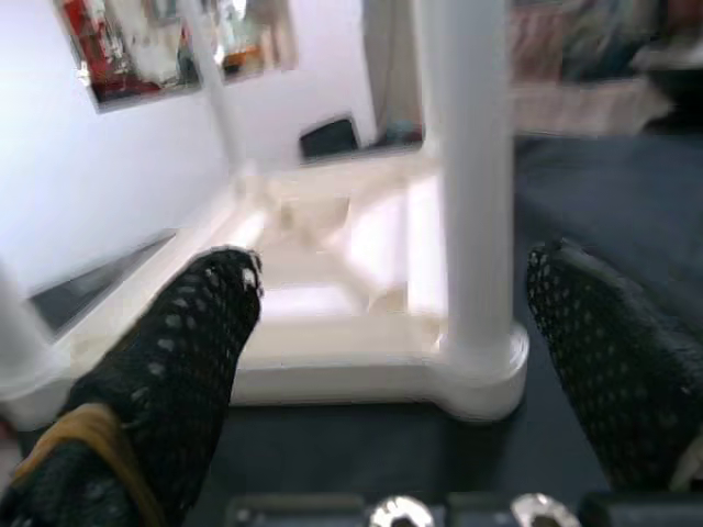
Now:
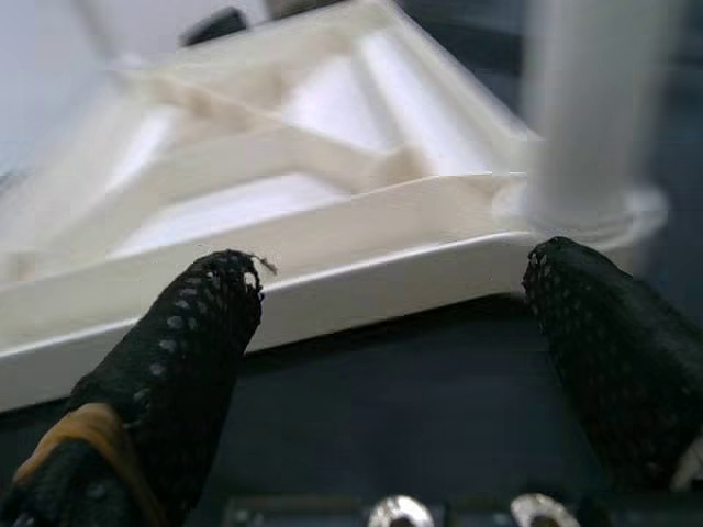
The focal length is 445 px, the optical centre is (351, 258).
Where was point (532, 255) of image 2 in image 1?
on the gripper
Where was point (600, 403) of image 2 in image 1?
on the gripper
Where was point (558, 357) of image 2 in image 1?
on the gripper
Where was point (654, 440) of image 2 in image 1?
on the gripper
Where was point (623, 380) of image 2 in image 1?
on the gripper
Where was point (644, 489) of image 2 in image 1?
on the gripper
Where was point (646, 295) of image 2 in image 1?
on the gripper
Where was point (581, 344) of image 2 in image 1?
on the gripper
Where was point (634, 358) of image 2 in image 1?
on the gripper
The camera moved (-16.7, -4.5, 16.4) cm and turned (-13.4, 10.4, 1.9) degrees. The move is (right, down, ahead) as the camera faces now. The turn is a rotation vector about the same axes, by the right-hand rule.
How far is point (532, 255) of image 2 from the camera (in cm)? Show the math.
Same point in image 1: it moves with the camera, so can't triangulate
Depth by eye ≈ 9.9 cm
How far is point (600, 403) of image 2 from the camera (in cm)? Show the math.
Same point in image 1: it moves with the camera, so can't triangulate
Depth by eye ≈ 7.1 cm
